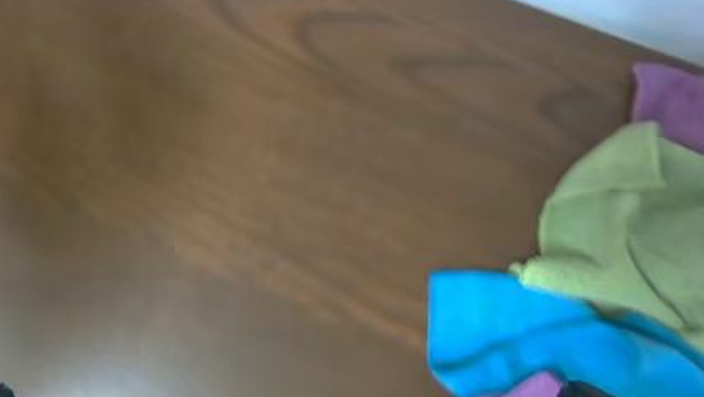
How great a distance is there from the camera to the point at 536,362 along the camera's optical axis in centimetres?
46.5

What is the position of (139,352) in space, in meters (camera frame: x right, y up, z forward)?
(-0.183, -0.133, 0.451)

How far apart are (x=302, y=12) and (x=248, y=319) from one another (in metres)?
0.298

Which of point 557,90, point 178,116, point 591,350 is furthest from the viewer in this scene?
point 557,90

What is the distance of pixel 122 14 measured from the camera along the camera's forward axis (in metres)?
0.525

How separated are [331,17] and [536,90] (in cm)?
20.5

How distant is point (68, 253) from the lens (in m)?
0.464

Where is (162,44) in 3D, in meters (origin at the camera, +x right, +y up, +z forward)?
(-0.185, 0.149, 0.521)

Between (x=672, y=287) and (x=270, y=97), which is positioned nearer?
(x=672, y=287)

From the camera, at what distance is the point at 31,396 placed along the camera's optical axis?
17.03 inches

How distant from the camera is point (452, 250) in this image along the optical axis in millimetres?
499

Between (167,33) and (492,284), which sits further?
(167,33)

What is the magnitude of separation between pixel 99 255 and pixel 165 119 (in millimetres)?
140

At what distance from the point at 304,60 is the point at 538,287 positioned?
0.954 feet

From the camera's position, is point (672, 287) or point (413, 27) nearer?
point (672, 287)

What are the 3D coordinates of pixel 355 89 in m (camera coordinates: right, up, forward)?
(0.001, 0.102, 0.528)

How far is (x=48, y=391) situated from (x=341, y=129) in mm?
348

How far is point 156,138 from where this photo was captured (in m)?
0.498

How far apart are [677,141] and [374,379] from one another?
0.332m

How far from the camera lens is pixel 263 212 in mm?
491

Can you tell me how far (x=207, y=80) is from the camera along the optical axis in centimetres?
51.6

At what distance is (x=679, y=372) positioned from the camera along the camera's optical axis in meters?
0.435

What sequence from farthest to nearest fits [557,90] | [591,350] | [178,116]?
1. [557,90]
2. [178,116]
3. [591,350]
